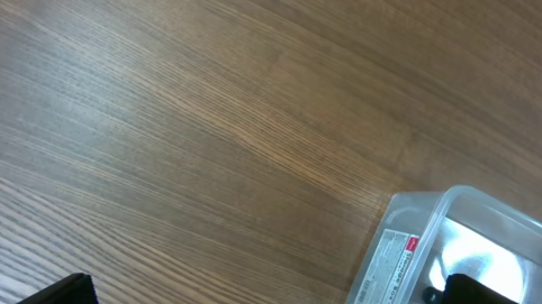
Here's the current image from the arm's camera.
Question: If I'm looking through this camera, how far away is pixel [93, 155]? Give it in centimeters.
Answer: 32.1 centimeters

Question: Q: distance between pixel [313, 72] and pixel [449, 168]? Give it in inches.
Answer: 7.2 inches

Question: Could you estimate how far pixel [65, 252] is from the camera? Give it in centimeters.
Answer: 31.3 centimeters

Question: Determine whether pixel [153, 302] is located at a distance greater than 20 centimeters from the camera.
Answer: yes

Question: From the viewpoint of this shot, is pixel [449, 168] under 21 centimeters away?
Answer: no

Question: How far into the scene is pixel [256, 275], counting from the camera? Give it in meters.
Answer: 0.346 meters

